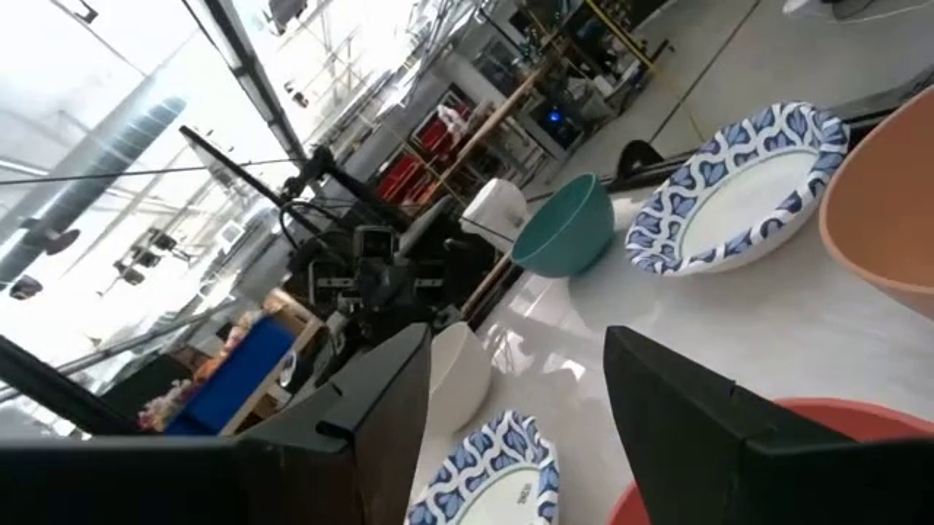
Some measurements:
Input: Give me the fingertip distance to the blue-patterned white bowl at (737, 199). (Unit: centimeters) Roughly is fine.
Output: 37 centimeters
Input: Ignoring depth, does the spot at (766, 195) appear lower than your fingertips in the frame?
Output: no
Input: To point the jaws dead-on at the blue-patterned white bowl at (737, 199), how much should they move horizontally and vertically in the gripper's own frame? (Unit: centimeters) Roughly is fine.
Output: right 21 centimeters, down 3 centimeters
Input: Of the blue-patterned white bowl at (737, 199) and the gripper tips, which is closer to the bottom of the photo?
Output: the gripper tips
